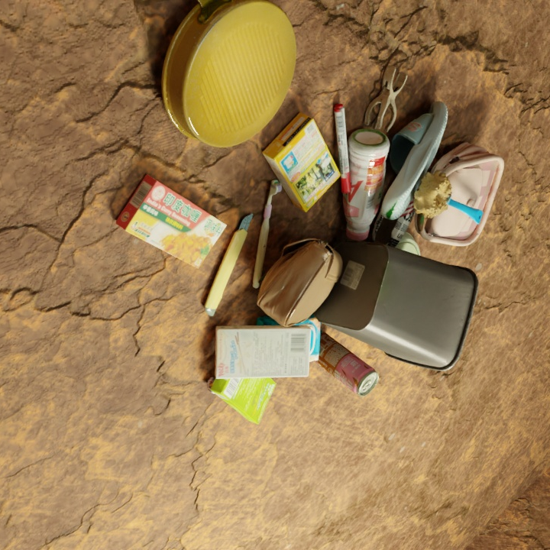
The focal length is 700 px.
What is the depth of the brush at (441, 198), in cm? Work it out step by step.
Edge pixels: (413, 203), (483, 211)
Physical size across the line of sight ≈ 12.6 cm
Apparent size = √((483 − 413)² + (211 − 203)²) = 70 px
Depth = focal length × physical size ÷ apparent size = 700 × 12.6 ÷ 70 = 126.0 cm
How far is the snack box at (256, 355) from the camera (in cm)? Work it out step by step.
Edge pixels: (215, 352), (309, 351)
Physical size across the line of sight ≈ 15.5 cm
Apparent size = √((309 − 215)² + (352 − 351)²) = 94 px
Depth = focal length × physical size ÷ apparent size = 700 × 15.5 ÷ 94 = 115.4 cm
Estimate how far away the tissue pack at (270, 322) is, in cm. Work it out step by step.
Edge pixels: (256, 324), (320, 328)
Physical size across the line of sight ≈ 11.4 cm
Apparent size = √((320 − 256)² + (328 − 324)²) = 64 px
Depth = focal length × physical size ÷ apparent size = 700 × 11.4 ÷ 64 = 124.7 cm
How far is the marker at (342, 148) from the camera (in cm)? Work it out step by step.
Edge pixels: (337, 103), (347, 195)
Physical size across the line of sight ≈ 14.7 cm
Apparent size = √((347 − 337)² + (195 − 103)²) = 93 px
Depth = focal length × physical size ÷ apparent size = 700 × 14.7 ÷ 93 = 110.6 cm
